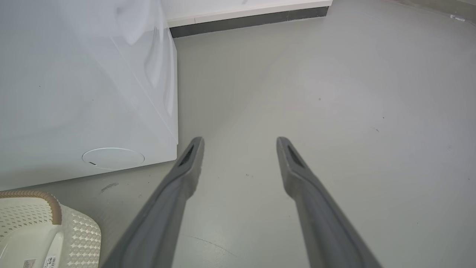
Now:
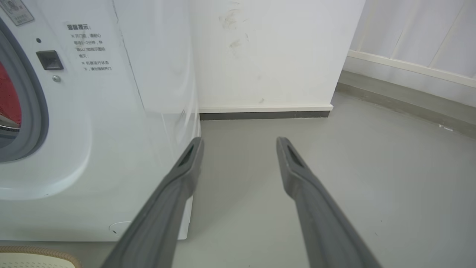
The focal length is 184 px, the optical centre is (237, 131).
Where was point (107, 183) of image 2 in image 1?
[46, 102]
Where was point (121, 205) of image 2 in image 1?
[82, 130]
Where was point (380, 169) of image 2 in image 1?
[384, 68]
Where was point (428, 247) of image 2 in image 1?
[430, 140]
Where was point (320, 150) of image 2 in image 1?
[317, 55]
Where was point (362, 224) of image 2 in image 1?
[362, 125]
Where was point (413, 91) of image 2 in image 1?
out of view
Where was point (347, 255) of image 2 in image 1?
on the gripper
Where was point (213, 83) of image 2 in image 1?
out of view
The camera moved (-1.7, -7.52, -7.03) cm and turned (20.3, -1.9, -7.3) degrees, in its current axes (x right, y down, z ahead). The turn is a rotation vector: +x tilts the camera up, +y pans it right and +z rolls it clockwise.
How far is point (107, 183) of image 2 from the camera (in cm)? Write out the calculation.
Match in image 1: (46, 102)
Lens distortion: too large to triangulate
Estimated depth ≈ 31.6 cm
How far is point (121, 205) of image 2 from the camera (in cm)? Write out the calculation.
Match in image 1: (82, 130)
Lens distortion: small
With the camera's turn undone = (82, 130) rotated by (-20.3, 1.9, 7.3) degrees = (83, 176)
Parallax in x = 83 - 121 = -38 px
Pixels from centre = 83 - 237 = -154 px
Depth = (focal length · move right - pixels from centre · move ahead) / parallax = (184 · (-1.7) - (-154) · (-7.03)) / (-38) = (-312.8 - 1082.62) / (-38) = -1395.42 / (-38) = 36.7 cm
